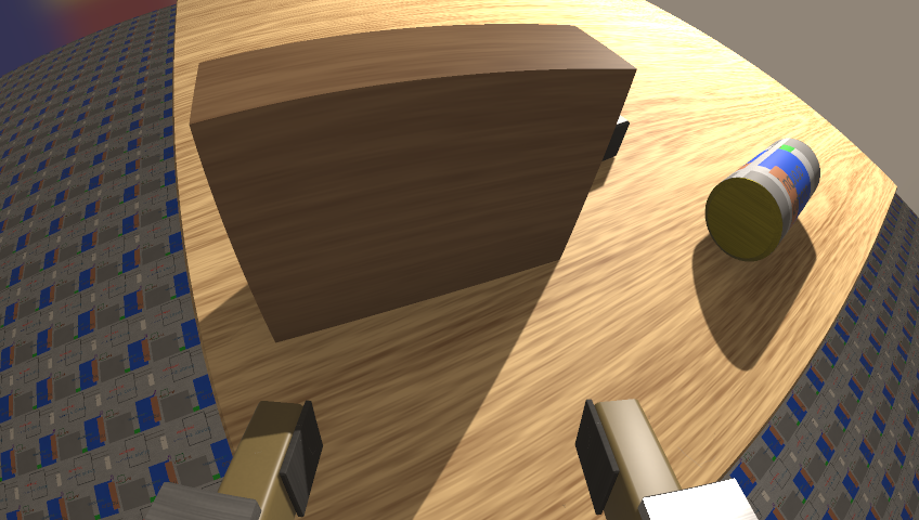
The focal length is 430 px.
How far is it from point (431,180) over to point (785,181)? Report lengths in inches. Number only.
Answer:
8.7
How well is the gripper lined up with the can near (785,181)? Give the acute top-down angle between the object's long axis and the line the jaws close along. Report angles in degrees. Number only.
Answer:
35
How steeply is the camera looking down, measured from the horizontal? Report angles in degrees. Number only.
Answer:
50
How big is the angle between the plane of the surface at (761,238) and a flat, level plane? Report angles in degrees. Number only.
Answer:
90
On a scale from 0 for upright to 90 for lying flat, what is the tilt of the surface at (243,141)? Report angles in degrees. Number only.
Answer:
0
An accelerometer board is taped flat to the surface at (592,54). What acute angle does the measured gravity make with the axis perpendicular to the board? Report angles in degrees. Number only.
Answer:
0
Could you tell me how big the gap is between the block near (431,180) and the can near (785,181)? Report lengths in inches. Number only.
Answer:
4.1
